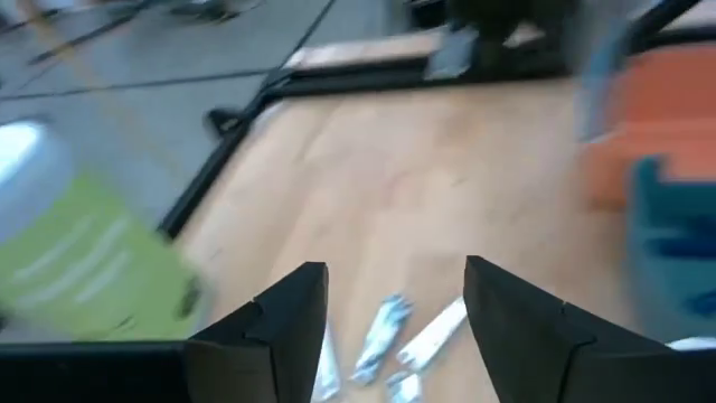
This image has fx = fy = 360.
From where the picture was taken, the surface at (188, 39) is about 3758 millimeters away.
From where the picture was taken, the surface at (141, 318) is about 297 millimeters away.
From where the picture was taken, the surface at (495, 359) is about 86 millimeters away.
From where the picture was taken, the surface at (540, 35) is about 506 millimeters away.
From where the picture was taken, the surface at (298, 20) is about 3318 millimeters away.
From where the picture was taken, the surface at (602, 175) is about 317 millimeters away.
